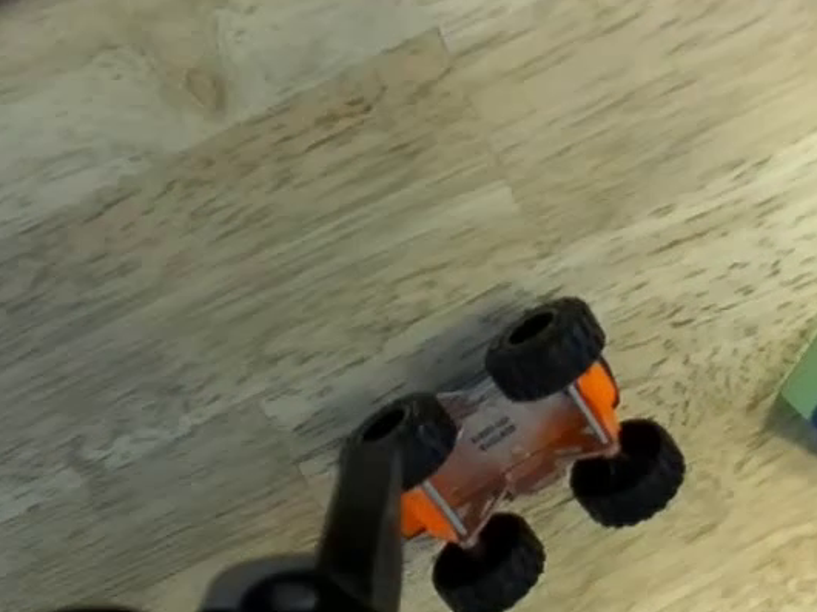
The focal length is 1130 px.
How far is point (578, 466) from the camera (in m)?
0.278
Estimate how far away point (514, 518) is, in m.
0.275
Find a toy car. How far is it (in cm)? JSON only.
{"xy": [490, 437], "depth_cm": 26.7}
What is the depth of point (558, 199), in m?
0.284
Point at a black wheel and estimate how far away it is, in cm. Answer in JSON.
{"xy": [544, 349], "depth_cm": 24.5}
